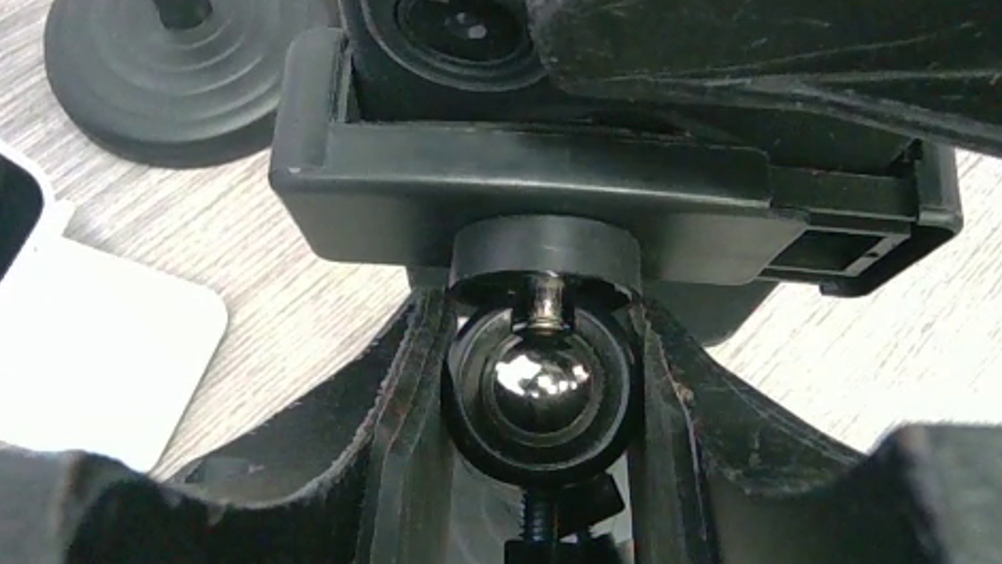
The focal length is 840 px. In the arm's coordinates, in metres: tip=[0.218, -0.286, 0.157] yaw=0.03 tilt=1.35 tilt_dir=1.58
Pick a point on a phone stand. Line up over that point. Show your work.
Phone stand: at (171, 28)
Going straight down, the gripper lands at: (540, 317)
Gap right in the image ~ -0.132 m
Gap up in the image ~ 0.152 m
Image right, in the arm's axes = (cos(yaw), sin(yaw)) = (cos(0.03), sin(0.03)) = (1.000, 0.030)
Image up, in the arm's axes = (-sin(yaw), cos(yaw)) = (-0.030, 1.000)
Move = gap right * image right + gap up * image up = -0.132 * (1.000, 0.030) + 0.152 * (-0.030, 1.000) = (-0.137, 0.148) m
Goal = tip + move = (0.218, -0.286) + (-0.137, 0.148) = (0.081, -0.138) m
Length of the move = sqrt((-0.137)**2 + 0.148**2) = 0.202 m
Already lined up (within 0.02 m)? 0.202 >= 0.02, so no
